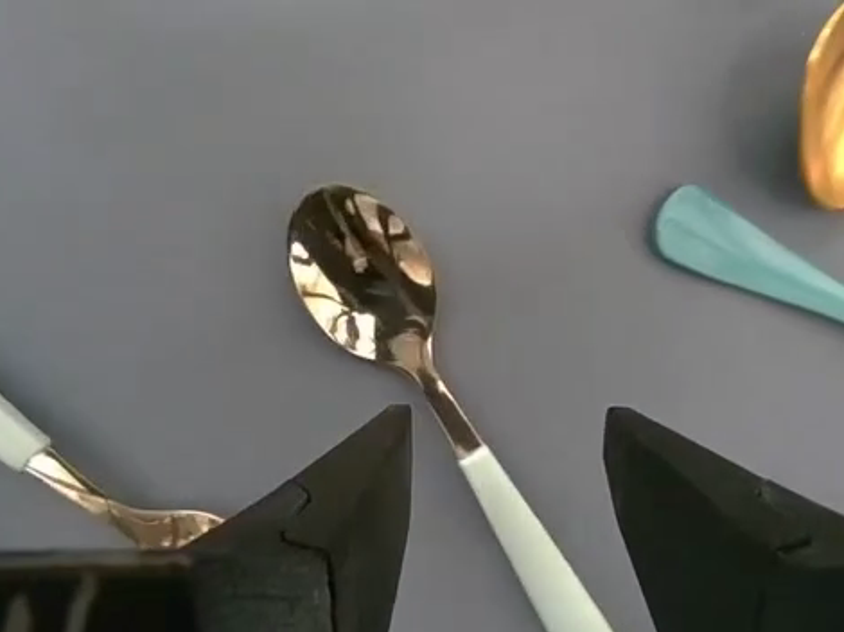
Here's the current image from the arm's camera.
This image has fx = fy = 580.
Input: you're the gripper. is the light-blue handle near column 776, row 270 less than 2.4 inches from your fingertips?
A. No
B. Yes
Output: A
